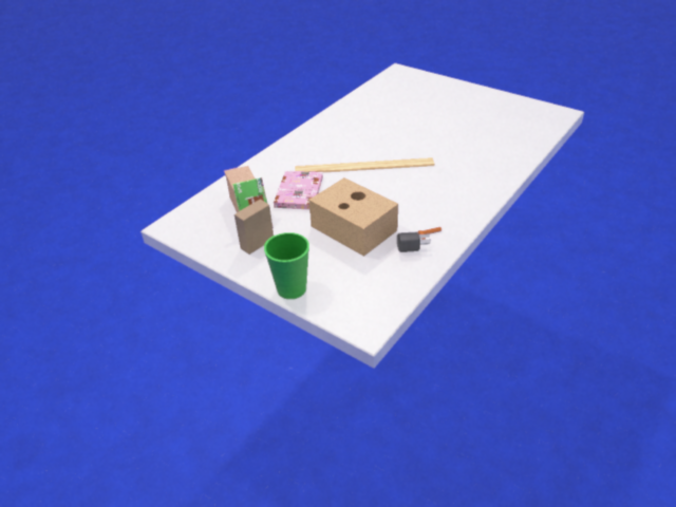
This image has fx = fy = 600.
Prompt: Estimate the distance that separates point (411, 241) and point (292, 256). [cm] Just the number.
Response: 20

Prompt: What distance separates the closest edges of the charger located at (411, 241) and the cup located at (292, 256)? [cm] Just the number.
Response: 16

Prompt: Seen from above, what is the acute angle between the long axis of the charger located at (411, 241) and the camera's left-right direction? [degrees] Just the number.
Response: 4

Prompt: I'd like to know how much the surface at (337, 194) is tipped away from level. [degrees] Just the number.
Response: 0

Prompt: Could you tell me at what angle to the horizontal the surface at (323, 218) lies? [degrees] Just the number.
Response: 90

